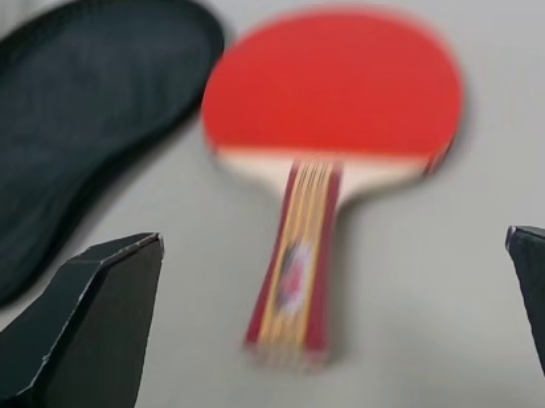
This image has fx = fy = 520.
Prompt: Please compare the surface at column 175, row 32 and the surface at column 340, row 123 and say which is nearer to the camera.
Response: The surface at column 340, row 123 is closest.

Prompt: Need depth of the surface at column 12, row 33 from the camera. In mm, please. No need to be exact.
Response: About 359 mm from the camera.

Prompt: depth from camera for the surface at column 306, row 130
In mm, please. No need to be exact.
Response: I'd say 271 mm.

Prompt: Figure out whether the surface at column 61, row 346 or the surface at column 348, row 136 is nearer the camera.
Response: The surface at column 61, row 346 is in front.

